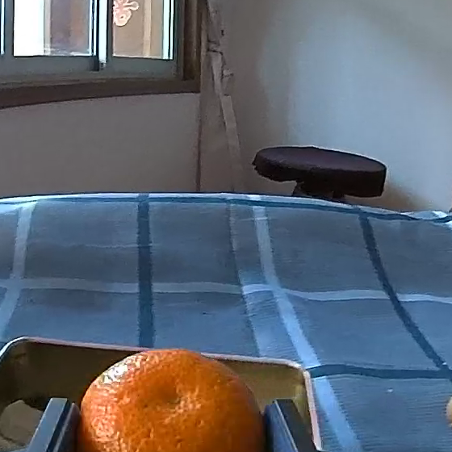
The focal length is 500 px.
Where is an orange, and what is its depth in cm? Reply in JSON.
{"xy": [173, 438], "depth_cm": 10.3}
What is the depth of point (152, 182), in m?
2.208
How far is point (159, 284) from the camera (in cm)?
39.1
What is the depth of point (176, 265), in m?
0.404
